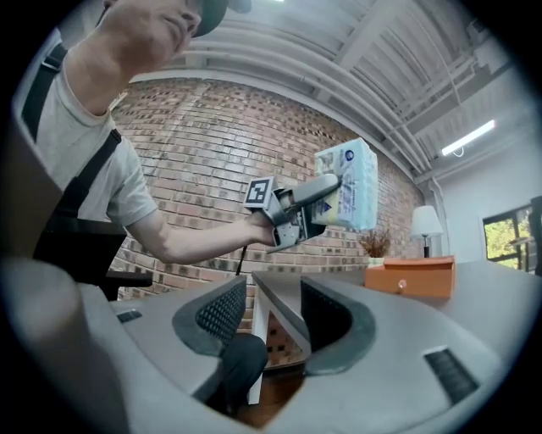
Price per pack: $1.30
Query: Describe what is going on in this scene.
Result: A person in a pale T-shirt with dark straps is using a hand-held gripper to hold up a soft, printed package. Behind them is a brick wall under a ceiling with exposed pipes. The camera looks out between a pair of dark gripper fingers.
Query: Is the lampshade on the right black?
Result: No, it's white.
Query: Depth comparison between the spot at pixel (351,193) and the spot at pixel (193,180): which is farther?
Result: the spot at pixel (193,180)
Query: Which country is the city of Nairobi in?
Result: Nairobi is in Kenya.
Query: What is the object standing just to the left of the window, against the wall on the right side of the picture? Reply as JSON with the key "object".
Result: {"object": "lamp"}
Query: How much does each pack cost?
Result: Each pack costs $1.30.
